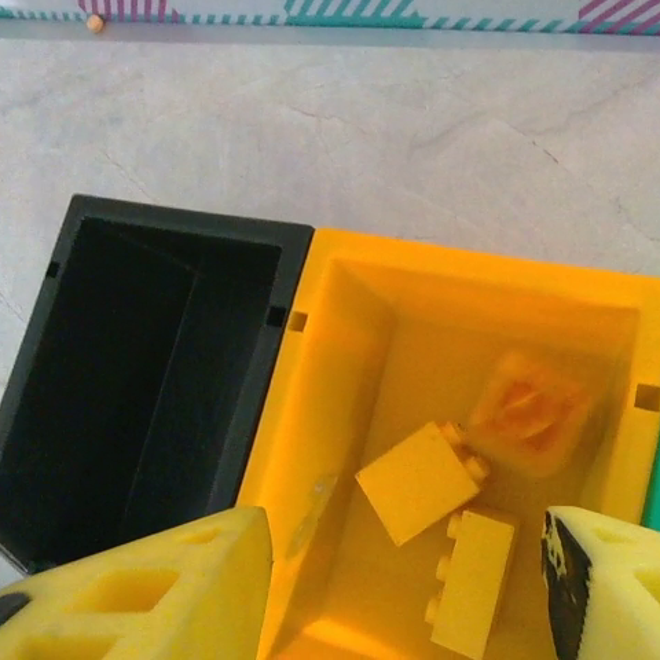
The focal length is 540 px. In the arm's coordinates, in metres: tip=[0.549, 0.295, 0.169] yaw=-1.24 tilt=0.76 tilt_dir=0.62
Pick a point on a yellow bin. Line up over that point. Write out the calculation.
Yellow bin: at (376, 316)
Going straight down, the gripper lands at: (493, 501)
Offset right in the picture: about -0.044 m
Offset up in the picture: about 0.076 m
Picture right, in the arm's axes = (cos(yaw), sin(yaw)) = (cos(-1.24), sin(-1.24)) = (0.325, -0.946)
Picture up, in the arm's axes = (-sin(yaw), cos(yaw)) = (0.946, 0.325)
Move = offset right * picture right + offset up * picture up = -0.044 * (0.325, -0.946) + 0.076 * (0.946, 0.325) = (0.058, 0.066) m
Goal = tip + move = (0.549, 0.295) + (0.058, 0.066) = (0.607, 0.361) m
Distance to move = sqrt(0.058^2 + 0.066^2) = 0.088 m
Lined up already (within 0.02 m)? 0.088 >= 0.02, so no
